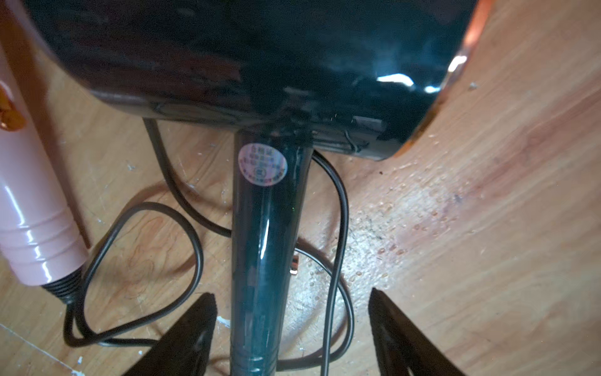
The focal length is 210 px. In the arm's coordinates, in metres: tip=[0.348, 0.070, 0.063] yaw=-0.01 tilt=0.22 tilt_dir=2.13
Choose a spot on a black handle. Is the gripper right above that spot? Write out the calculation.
Black handle: pixel (265, 243)
Spot straight below the gripper: (304, 243)
Error right in the image: about -0.013 m
Error up in the image: about 0.026 m
Image right, in the arm's axes = (cos(yaw), sin(yaw)) = (cos(-0.01), sin(-0.01)) = (1.000, -0.010)
Image up, in the arm's axes = (-sin(yaw), cos(yaw)) = (0.010, 1.000)
Move = error right * image right + error up * image up = -0.013 * (1.000, -0.010) + 0.026 * (0.010, 1.000) = (-0.013, 0.026) m
New position = tip + move = (0.348, 0.070) + (-0.013, 0.026) = (0.335, 0.096) m
Length of the move = sqrt((-0.013)^2 + 0.026^2) = 0.029 m
Lined up (within 0.02 m)? 0.029 >= 0.02, so no
